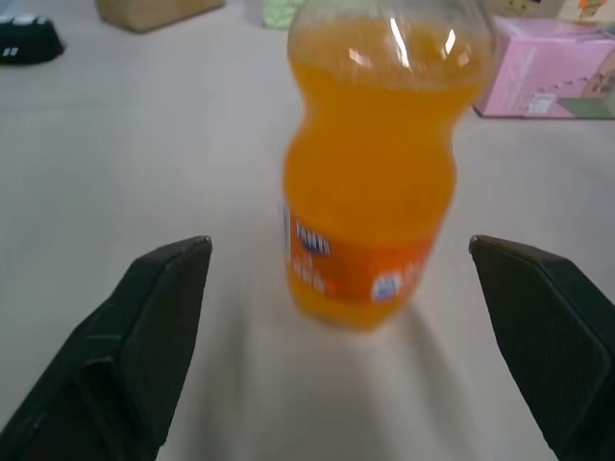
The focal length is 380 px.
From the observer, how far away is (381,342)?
149mm

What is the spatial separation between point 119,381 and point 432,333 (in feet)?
0.408

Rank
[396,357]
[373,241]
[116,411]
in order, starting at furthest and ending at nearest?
[396,357] → [373,241] → [116,411]

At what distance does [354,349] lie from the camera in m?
0.147

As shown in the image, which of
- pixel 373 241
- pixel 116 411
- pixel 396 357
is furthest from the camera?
pixel 396 357

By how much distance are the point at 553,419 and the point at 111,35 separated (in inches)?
18.78

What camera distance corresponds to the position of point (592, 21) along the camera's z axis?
0.266 m

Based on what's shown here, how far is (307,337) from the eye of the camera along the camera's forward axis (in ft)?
0.493

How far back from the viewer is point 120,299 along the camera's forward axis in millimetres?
65

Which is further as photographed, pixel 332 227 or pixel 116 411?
pixel 332 227

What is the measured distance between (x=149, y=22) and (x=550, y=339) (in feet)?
1.455

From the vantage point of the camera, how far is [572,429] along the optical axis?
2.47 inches

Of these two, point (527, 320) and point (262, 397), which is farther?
point (262, 397)

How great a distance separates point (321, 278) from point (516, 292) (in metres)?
0.062

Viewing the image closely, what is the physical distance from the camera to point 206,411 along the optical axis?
12.9cm

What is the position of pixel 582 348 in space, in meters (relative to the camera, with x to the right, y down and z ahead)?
(0.044, 0.019, 0.060)

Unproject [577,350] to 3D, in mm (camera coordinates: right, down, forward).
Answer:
(44, 20, 62)

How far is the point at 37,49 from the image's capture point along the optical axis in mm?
326

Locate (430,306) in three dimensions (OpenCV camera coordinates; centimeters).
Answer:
(5.2, 3.2, 16.0)

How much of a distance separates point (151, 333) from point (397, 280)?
84 mm

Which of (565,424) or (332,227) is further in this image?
(332,227)

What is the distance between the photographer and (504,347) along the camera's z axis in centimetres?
8.5
